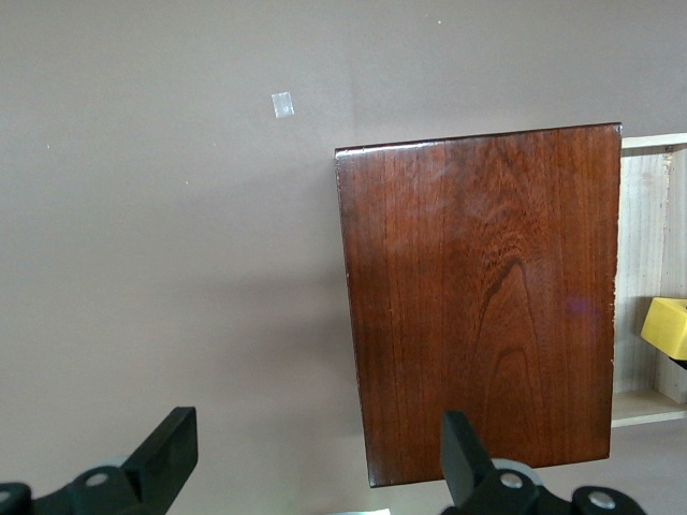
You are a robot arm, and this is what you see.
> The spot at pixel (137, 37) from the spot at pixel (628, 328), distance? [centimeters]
About 71.4cm.
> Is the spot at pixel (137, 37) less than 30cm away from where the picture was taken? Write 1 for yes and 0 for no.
0
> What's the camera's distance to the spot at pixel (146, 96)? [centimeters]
About 53.6cm.
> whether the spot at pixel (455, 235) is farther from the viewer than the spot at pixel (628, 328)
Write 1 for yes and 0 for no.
0
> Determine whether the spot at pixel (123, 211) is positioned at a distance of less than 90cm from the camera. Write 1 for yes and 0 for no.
1
